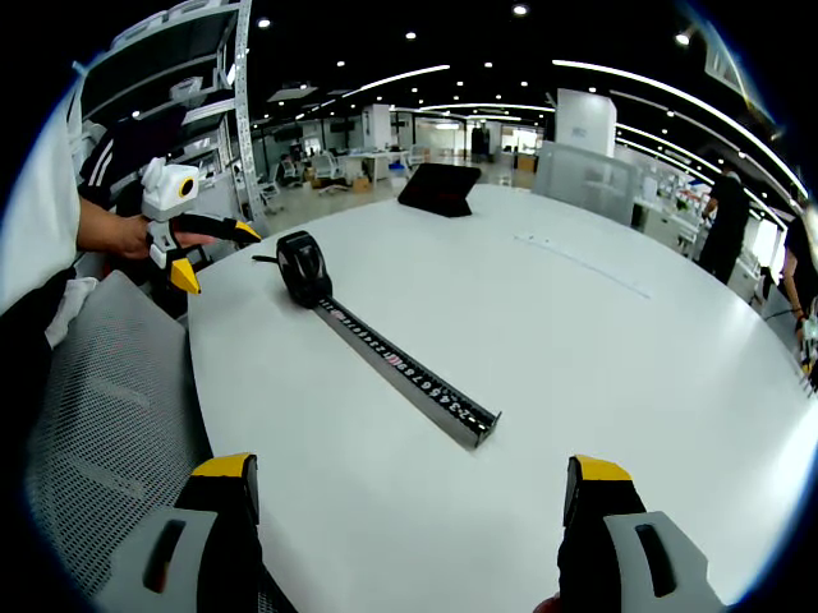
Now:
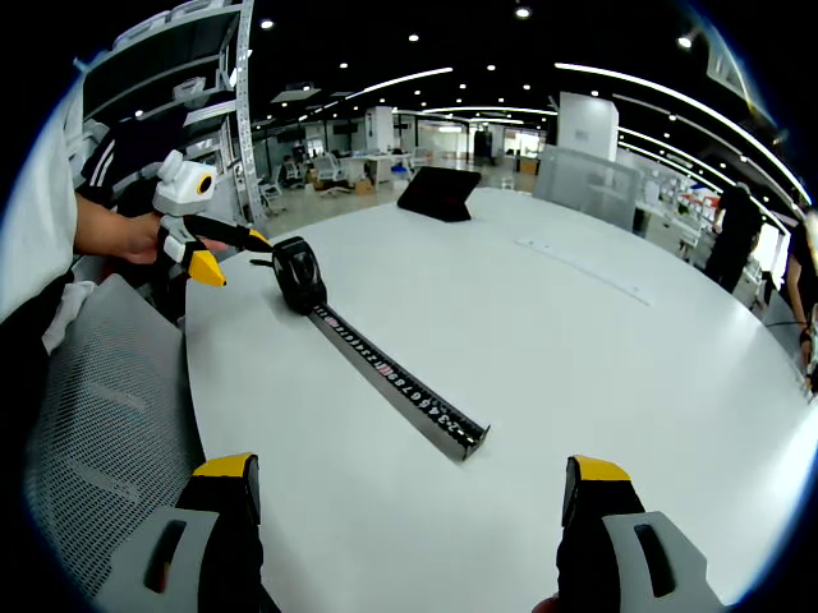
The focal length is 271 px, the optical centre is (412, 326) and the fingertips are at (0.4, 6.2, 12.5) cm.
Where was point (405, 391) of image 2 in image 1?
[416, 380]
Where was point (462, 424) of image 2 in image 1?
[473, 411]
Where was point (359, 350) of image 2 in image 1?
[368, 342]
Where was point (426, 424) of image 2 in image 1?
[437, 413]
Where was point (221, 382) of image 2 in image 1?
[223, 378]
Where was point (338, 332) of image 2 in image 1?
[345, 325]
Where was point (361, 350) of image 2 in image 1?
[369, 342]
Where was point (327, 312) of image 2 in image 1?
[333, 305]
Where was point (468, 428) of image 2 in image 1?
[479, 415]
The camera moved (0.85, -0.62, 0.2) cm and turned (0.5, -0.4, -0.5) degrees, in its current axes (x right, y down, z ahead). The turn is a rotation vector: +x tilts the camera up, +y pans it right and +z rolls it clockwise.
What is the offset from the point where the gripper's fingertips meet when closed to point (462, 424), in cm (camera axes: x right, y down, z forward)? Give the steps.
In image 1: (473, 411)
Lens distortion: small
With the camera's turn undone = (473, 411) rotated by (-0.5, 0.4, 0.5) degrees = (474, 414)
Shift in x = 474 − 462 = 12 px
Pixels from centre = 474 − 412 = 62 px
Depth = (focal length × move right − pixels from centre × move ahead) ÷ shift = (271 × 0.85 − 62 × 0.2) ÷ 12 = (230.35 − 12.4) ÷ 12 = 217.95 ÷ 12 = 18.2 cm
Right of the camera ≈ 3.5 cm
Down from the camera ≈ 7.0 cm
Offset = (right, down, depth) − fingertips = (3.5, 7.0, 18.2) − (0.4, 6.2, 12.5) = (3.1, 0.8, 5.7) cm
If I closed now, would that point be between the fingertips? no
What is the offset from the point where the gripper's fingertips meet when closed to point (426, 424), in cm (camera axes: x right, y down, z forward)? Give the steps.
In image 1: (437, 413)
Lens distortion: small
With the camera's turn undone = (437, 413) rotated by (-0.5, 0.4, 0.5) degrees = (438, 416)
Shift in x = 438 − 426 = 12 px
Pixels from centre = 438 − 412 = 26 px
Depth = (focal length × move right − pixels from centre × move ahead) ÷ shift = (271 × 0.85 − 26 × 0.2) ÷ 12 = (230.35 − 5.2) ÷ 12 = 225.15 ÷ 12 = 18.8 cm
Right of the camera ≈ 1.0 cm
Down from the camera ≈ 7.2 cm
Offset = (right, down, depth) − fingertips = (1.0, 7.2, 18.8) − (0.4, 6.2, 12.5) = (0.6, 1.0, 6.3) cm
If I closed now, would that point be between the fingertips? no
